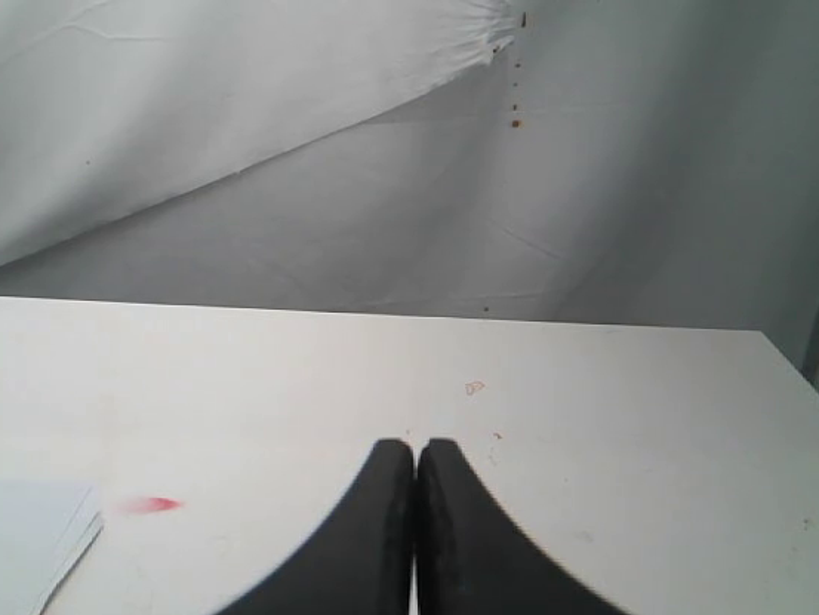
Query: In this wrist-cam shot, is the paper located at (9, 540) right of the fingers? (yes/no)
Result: No.
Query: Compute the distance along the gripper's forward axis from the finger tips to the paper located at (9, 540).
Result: 233 mm.
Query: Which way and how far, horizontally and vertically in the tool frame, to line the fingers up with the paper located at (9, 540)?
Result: 211 mm left, 172 mm down.
